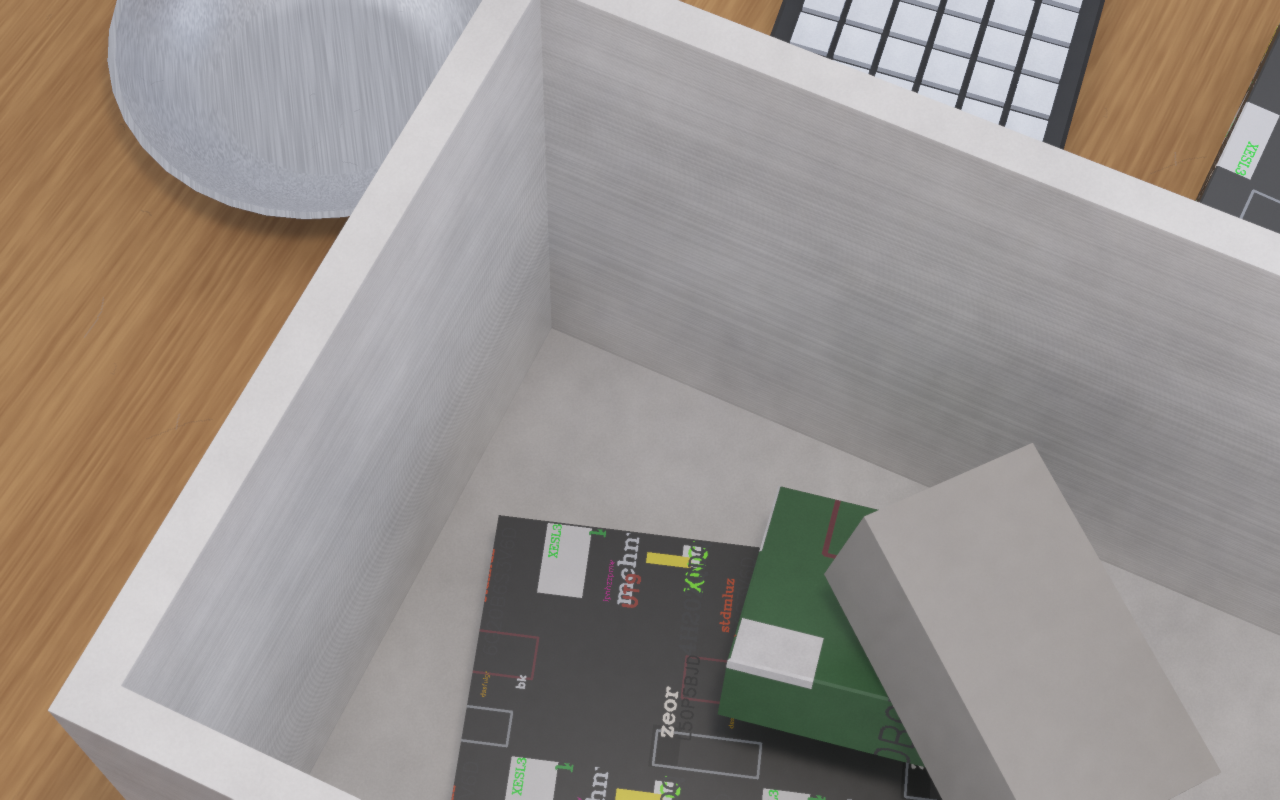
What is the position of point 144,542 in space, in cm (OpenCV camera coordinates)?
(-18.5, 5.3, 72.8)

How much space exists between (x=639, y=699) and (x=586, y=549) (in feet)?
0.192

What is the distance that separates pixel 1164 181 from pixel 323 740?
0.408m

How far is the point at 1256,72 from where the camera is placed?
817 millimetres

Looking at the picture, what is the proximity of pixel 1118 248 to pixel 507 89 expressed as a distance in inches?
7.28

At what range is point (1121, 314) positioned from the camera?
58.6cm

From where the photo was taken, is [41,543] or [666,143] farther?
[41,543]

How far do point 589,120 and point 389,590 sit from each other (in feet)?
0.609

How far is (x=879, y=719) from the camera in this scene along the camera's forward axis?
62.3 cm

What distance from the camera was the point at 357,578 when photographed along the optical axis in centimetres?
64.4

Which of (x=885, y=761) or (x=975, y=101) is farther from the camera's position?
(x=975, y=101)

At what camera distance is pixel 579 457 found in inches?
29.29

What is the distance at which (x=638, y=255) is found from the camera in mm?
686

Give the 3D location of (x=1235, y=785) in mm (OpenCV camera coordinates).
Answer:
(212, 137, 695)

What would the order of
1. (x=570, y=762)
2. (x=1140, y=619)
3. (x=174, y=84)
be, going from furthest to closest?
(x=174, y=84) → (x=1140, y=619) → (x=570, y=762)

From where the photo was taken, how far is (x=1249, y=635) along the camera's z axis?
72.0 centimetres

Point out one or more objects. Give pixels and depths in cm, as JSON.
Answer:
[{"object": "bowl", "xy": [277, 92], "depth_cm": 81.0}]

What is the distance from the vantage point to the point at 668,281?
692 mm
